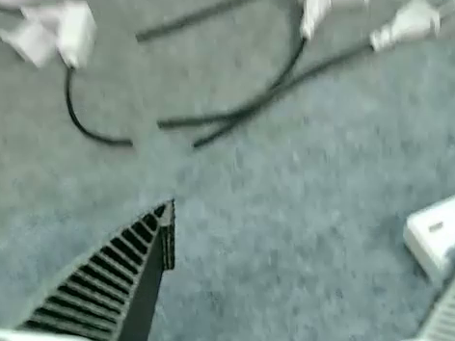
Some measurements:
Query: Which direction, right or left as seen in the image, should the white plug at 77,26 be nudged to get it closer to the white outlet socket block at 436,229?
Result: right
Query: Supposing the image were spun a quarter turn twice, would the white outlet socket block at 436,229 lie to the right or left of the white plug?
Result: left
Query: With view-space z negative in front of the camera, would the white outlet socket block at 436,229 or the white plug have a z of greater magnitude? Answer the white outlet socket block at 436,229 or the white plug.
Result: the white plug
Query: Would `dist(the white outlet socket block at 436,229) > dist(the white plug)` evaluate to true, with dist measured from the camera?
Result: no
Query: With y measured upward from the image's bottom edge, which of the white plug or the white outlet socket block at 436,229 comes first when sorting by y descending?
Result: the white plug
